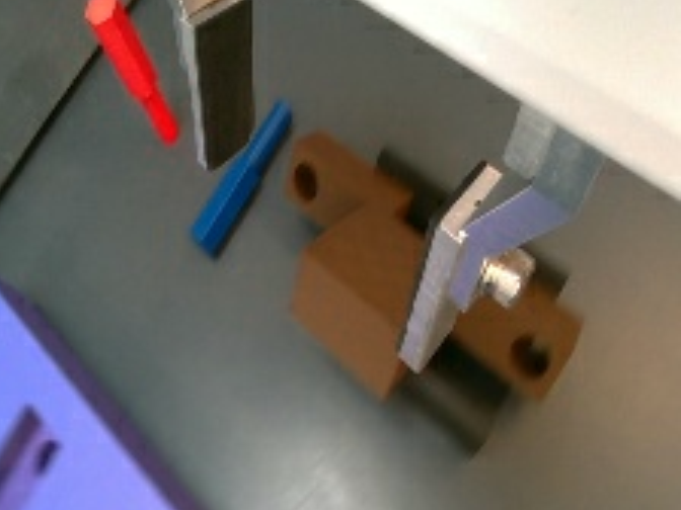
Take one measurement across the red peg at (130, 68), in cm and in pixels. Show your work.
True size ~ 1.9 cm
Edge pixels: (120, 74), (147, 60)
Apparent size = sqrt((147 - 120)**2 + (74 - 60)**2) = 30 px
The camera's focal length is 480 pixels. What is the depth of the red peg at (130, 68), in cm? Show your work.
Distance from the camera = focal length * true size / apparent size = 480 * 1.9 / 30 = 30.4 cm
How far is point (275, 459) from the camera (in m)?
0.301
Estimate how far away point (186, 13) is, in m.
0.141
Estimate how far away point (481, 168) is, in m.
0.110
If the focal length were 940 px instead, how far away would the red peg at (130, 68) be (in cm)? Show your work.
Distance from the camera = focal length * true size / apparent size = 940 * 1.9 / 30 = 59.5 cm
